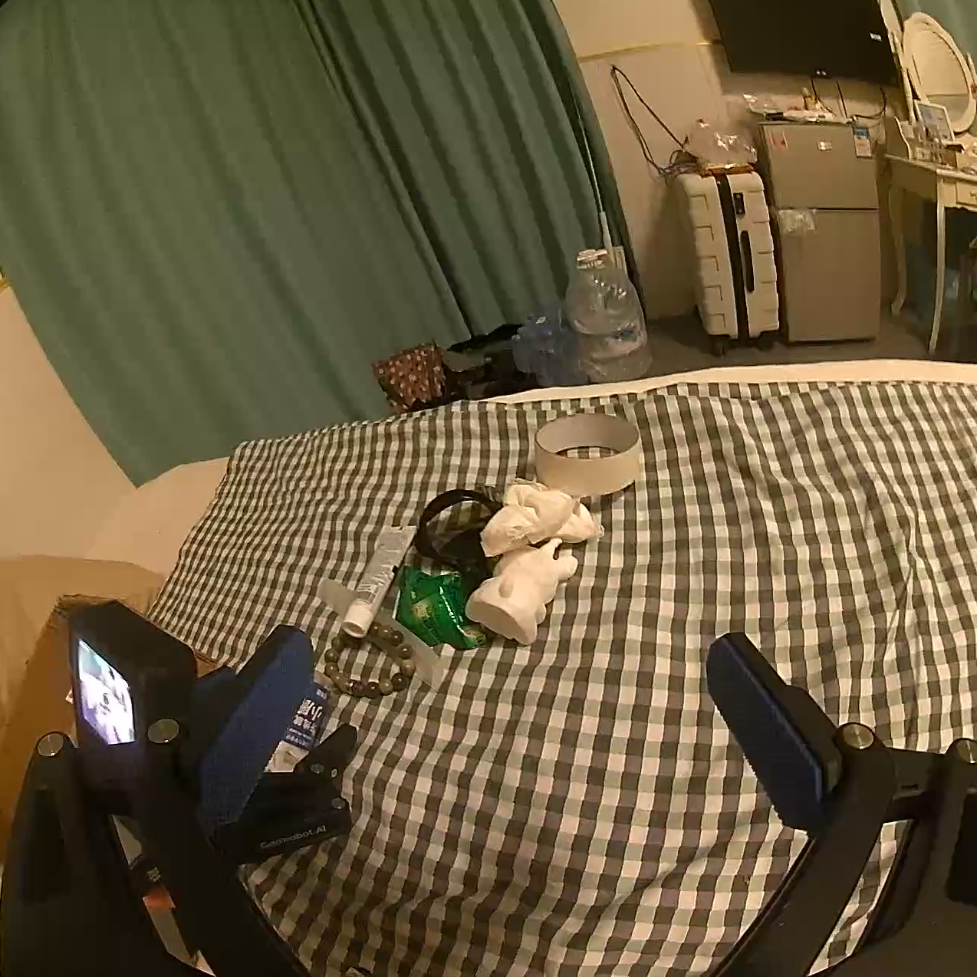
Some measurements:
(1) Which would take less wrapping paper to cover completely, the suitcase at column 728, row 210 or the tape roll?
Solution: the tape roll
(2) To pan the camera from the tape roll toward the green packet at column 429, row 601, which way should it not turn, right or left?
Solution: right
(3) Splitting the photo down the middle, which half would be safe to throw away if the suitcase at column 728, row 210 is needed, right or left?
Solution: left
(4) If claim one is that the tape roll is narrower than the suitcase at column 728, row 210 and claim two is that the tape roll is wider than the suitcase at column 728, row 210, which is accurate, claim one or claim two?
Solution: claim one
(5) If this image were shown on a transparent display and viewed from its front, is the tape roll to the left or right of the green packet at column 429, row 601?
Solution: right
